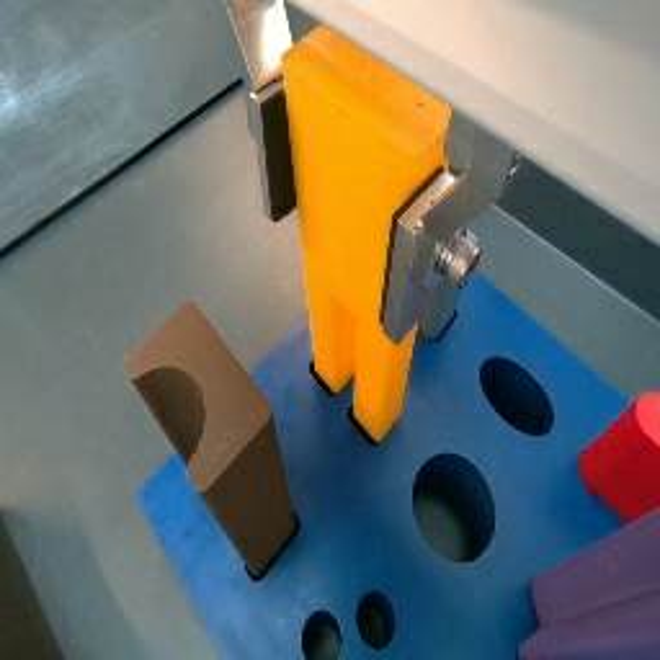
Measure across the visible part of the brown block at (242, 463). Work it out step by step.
True span ≈ 10.7 cm
Edge pixels: (160, 325), (288, 540)
Span in pixels = √((288 − 160)² + (540 − 325)²) = 250 px
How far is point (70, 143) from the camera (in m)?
0.378
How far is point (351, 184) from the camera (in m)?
0.128
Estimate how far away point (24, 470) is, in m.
0.273
